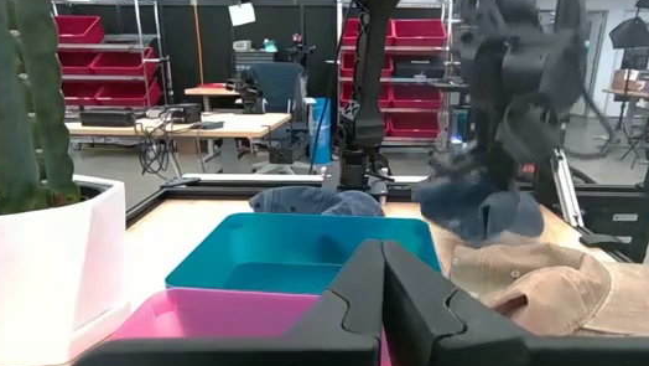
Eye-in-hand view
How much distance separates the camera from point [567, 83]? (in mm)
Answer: 395 mm
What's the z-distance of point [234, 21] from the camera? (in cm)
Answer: 350.6 cm
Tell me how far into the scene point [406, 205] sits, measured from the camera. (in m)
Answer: 0.753 m
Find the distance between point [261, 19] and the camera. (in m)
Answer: 3.535 m
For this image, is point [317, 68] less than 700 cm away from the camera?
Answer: Yes
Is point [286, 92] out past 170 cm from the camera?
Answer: Yes
